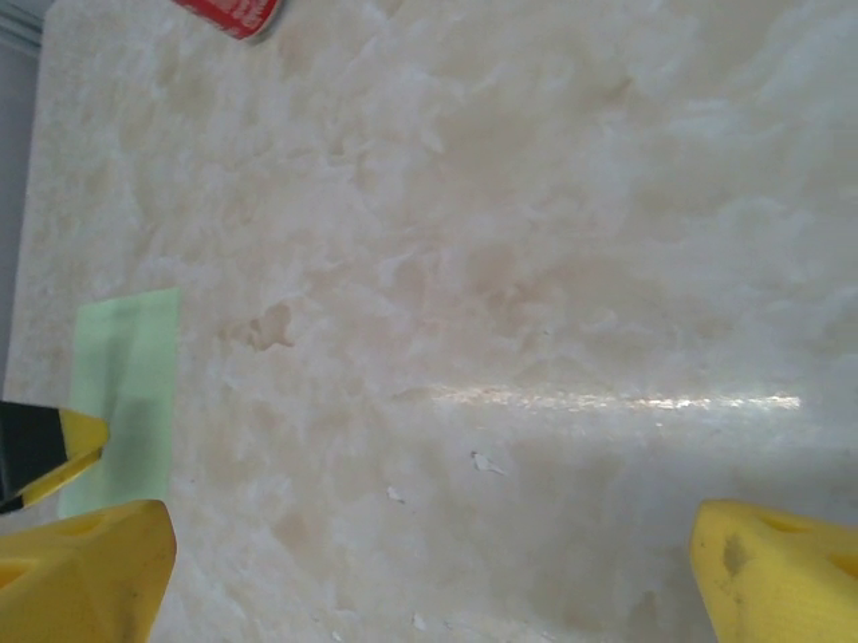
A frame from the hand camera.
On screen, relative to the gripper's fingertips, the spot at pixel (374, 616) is lower.
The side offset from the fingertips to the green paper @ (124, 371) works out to 25cm left.
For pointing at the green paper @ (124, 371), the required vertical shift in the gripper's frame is down.
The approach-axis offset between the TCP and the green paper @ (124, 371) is 30cm.
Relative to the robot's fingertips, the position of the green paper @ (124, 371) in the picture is higher.
